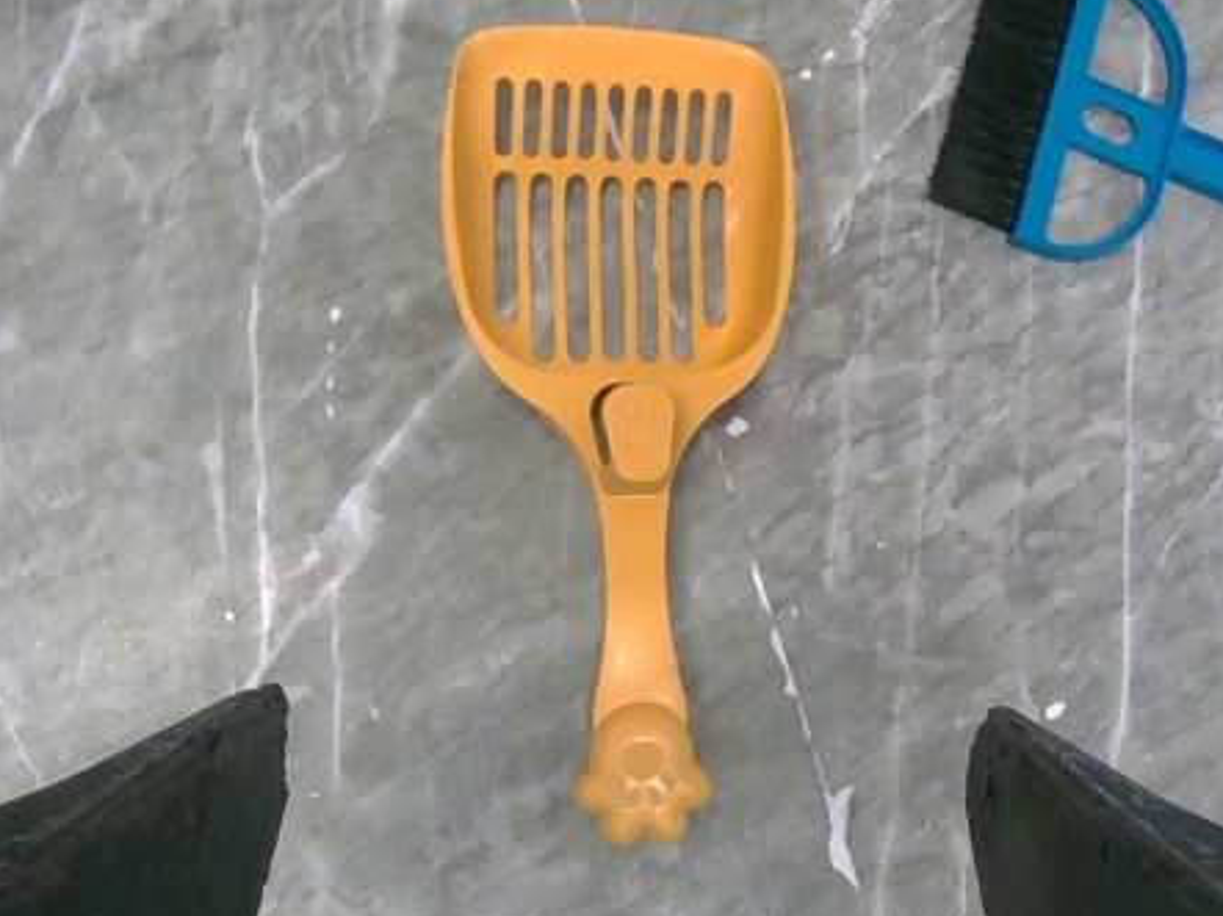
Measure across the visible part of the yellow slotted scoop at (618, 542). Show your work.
True size ≈ 24.2 cm
Endpoints: (618, 29), (618, 842)
Apparent size = 842 − 29 = 813 px
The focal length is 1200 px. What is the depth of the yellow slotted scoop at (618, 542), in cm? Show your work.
Distance from the camera = focal length × true size ÷ apparent size = 1200 × 24.2 ÷ 813 = 35.7 cm
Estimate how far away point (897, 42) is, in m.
0.402
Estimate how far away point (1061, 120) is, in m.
0.408
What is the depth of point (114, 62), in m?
0.350
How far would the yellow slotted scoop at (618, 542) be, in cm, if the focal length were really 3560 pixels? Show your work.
Distance from the camera = focal length × true size ÷ apparent size = 3560 × 24.2 ÷ 813 = 106.0 cm
